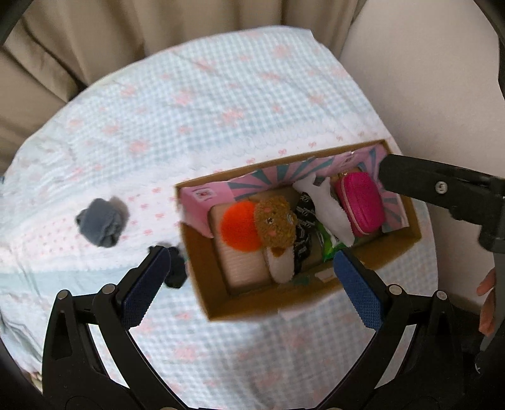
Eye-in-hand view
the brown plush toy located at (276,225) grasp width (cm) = 5.4
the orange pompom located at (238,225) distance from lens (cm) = 26.5
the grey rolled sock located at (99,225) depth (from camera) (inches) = 10.0
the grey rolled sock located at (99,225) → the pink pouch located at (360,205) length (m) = 0.418
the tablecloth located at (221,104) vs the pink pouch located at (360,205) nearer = pink pouch
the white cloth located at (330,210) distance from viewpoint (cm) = 25.0
